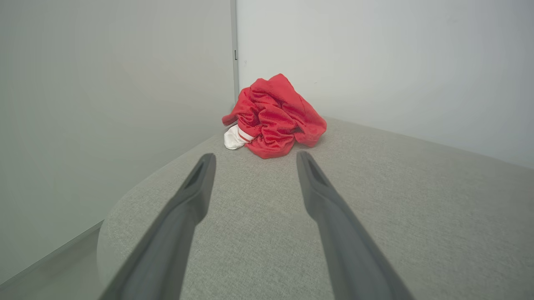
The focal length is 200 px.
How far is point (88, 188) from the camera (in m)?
0.523
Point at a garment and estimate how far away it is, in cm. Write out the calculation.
Location: (278, 119)
Edges: (246, 146), (301, 97)
Span in pixels = √((301 - 246)² + (146 - 97)²) = 74 px
Real span ≈ 14.0 cm
Depth = focal length · real span / span in pixels = 200 · 14.0 / 74 = 37.8 cm
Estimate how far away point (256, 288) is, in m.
0.195
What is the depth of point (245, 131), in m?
0.390
